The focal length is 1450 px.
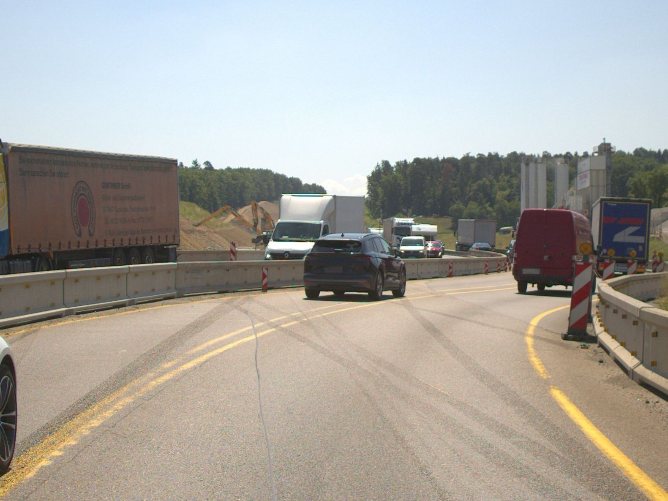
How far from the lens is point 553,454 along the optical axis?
34.2 ft

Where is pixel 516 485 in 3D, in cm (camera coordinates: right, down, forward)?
(114, 147, 912)

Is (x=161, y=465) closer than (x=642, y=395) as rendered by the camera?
Yes

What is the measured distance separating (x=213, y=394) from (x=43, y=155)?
86.8 ft

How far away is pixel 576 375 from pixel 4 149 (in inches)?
934

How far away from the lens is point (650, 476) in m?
9.61

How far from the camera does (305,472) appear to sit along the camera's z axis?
9.32 metres

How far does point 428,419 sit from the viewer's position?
12228 millimetres

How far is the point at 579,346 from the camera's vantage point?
2107cm

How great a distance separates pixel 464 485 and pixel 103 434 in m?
3.15

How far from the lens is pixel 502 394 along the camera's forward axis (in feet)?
47.3

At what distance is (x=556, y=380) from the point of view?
1586 centimetres

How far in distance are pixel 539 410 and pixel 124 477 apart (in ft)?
17.0

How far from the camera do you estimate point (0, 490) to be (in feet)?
28.3

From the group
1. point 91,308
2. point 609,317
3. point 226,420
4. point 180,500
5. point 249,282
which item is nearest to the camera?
point 180,500

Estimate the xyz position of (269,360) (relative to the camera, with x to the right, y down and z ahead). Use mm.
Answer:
(-775, 1307, 17390)

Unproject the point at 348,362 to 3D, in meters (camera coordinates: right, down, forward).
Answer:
(0.18, 1.35, 17.57)

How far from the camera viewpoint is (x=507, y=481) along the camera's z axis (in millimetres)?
9298

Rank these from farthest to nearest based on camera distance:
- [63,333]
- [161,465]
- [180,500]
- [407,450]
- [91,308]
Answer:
[91,308] > [63,333] > [407,450] > [161,465] > [180,500]

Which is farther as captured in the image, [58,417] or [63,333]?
[63,333]

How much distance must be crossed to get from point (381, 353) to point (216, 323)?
5882 mm

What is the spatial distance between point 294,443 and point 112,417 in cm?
189

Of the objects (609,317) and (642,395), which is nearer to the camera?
(642,395)
